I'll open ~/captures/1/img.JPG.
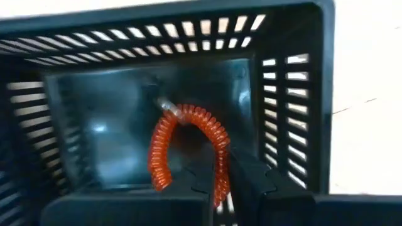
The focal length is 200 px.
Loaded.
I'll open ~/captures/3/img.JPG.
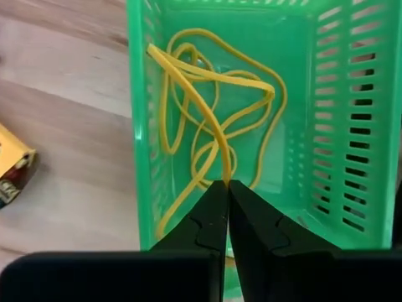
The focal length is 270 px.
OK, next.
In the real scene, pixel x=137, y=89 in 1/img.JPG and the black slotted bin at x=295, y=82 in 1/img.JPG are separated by 8.8 centimetres, point to point.
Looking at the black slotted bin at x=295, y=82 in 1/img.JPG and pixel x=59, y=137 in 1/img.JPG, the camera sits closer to the black slotted bin at x=295, y=82 in 1/img.JPG.
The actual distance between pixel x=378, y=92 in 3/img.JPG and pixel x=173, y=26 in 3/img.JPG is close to 10.8 centimetres.
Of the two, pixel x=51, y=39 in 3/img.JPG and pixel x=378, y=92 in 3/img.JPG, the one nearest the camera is pixel x=378, y=92 in 3/img.JPG.
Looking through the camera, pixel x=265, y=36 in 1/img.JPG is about 9.6 centimetres away.
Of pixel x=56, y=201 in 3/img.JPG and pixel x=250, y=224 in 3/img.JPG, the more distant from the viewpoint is pixel x=56, y=201 in 3/img.JPG.
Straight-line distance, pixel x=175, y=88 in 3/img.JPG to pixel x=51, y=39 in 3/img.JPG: 7.1 centimetres.
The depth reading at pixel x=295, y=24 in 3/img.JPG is 15.9 centimetres.
